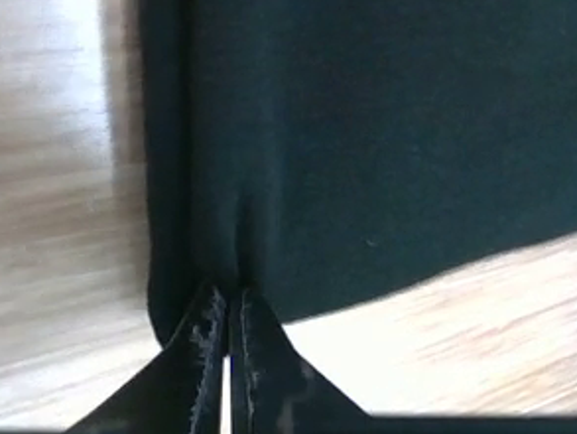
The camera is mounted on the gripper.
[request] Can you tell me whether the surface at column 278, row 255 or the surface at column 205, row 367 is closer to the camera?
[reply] surface at column 205, row 367
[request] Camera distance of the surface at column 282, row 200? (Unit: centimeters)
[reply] 15.7
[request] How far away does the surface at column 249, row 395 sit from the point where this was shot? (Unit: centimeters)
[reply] 9.2
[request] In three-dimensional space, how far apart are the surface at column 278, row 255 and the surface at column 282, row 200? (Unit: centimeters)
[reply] 1.2
